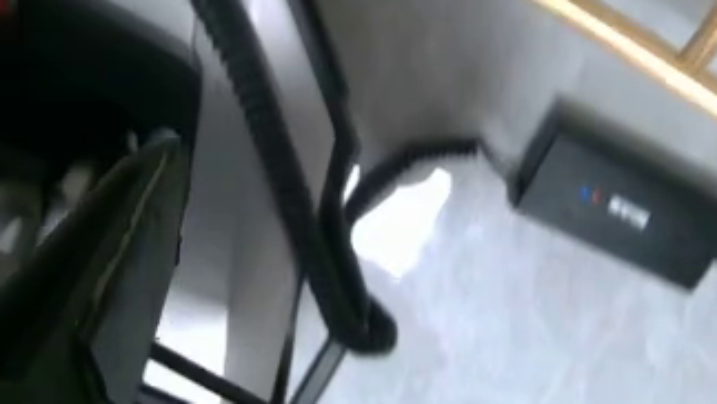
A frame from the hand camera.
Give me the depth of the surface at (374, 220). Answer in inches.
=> 29 in
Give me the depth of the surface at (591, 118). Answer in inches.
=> 26 in
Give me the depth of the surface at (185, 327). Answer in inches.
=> 21 in
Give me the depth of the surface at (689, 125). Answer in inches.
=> 26 in
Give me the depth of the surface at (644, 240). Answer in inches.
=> 27 in
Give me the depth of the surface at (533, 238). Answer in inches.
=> 28 in
